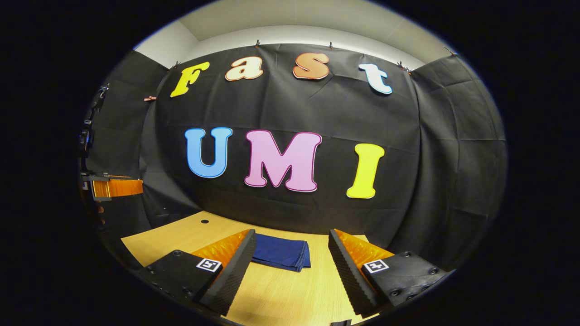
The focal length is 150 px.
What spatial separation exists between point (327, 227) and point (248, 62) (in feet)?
4.088

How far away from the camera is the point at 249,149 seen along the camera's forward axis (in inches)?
27.26

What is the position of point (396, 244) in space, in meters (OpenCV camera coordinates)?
(0.649, 0.541, 0.594)

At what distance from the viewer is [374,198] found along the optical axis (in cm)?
64.8

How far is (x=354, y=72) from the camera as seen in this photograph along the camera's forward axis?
0.644m

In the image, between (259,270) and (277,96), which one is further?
(277,96)

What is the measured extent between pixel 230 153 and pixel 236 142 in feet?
0.236

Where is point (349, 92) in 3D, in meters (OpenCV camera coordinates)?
(0.315, -0.457, 0.649)

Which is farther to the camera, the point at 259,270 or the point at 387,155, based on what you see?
the point at 387,155

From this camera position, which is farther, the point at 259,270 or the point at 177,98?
the point at 177,98

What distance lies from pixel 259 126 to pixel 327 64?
0.613 m

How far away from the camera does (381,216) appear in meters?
0.651

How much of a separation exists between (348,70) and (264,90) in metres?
0.526

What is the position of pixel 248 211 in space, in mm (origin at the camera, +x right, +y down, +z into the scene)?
(-240, 294, 776)

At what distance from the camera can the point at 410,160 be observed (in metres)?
0.617

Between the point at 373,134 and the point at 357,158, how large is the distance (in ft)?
0.570

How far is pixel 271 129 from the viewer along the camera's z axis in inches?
26.72

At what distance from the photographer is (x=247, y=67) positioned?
0.685 meters

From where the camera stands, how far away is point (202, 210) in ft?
2.937

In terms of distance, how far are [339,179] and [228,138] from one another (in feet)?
1.987

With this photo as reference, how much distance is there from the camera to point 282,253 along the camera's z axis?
1.746ft
